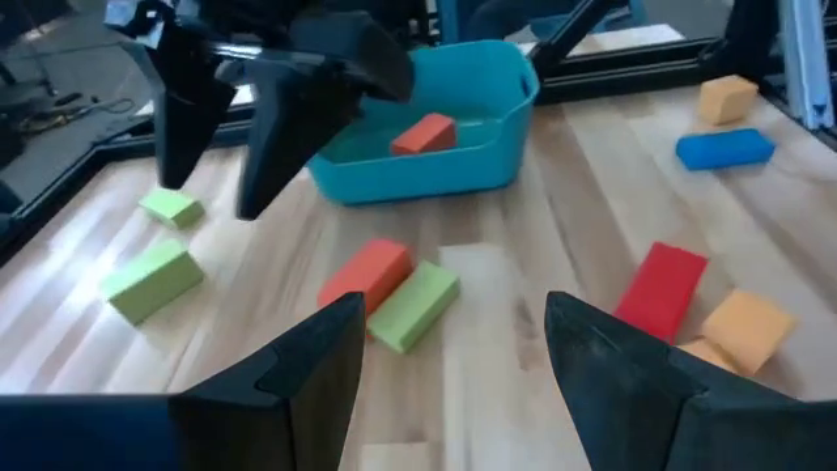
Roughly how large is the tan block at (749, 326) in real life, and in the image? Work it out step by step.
True size ≈ 3.5 cm
Opposite edges: (725, 351), (772, 303)
Apparent size = √((772 - 725)² + (351 - 303)²) = 67 px
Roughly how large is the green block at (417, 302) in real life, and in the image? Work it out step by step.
True size ≈ 6.3 cm
Opposite edges: (381, 341), (447, 271)
Apparent size = √((447 - 381)² + (341 - 271)²) = 96 px
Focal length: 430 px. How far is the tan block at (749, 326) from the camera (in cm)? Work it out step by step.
Depth = focal length × true size / apparent size = 430 × 3.5 / 67 = 22.5 cm
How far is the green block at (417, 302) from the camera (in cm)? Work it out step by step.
Depth = focal length × true size / apparent size = 430 × 6.3 / 96 = 28.2 cm
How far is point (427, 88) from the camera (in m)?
0.423
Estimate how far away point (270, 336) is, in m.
0.285
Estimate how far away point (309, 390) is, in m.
0.066
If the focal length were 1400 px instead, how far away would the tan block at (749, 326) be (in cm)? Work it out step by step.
Depth = focal length × true size / apparent size = 1400 × 3.5 / 67 = 73.1 cm
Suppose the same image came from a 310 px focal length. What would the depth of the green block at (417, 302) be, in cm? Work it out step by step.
Depth = focal length × true size / apparent size = 310 × 6.3 / 96 = 20.3 cm
